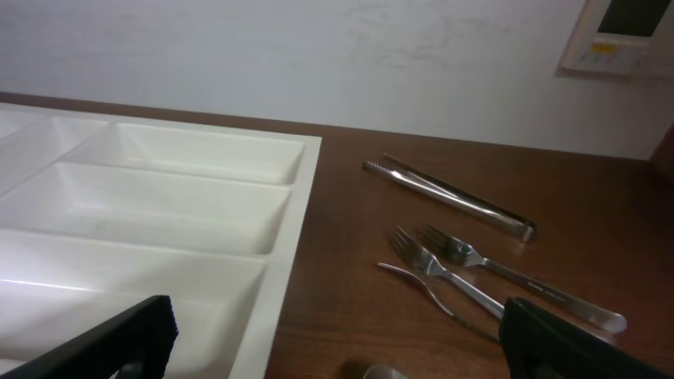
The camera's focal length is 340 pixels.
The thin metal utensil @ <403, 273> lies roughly 9.5 inches from the fingertips.
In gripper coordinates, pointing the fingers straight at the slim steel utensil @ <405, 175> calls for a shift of 3.8 inches right and 4.2 inches down.
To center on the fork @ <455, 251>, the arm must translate right.
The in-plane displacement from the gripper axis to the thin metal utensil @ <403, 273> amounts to 2.6 inches right and 5.4 inches down.
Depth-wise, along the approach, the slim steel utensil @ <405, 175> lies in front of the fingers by 14.3 inches.
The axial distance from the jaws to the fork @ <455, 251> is 8.5 inches.
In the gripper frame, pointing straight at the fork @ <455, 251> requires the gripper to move down.
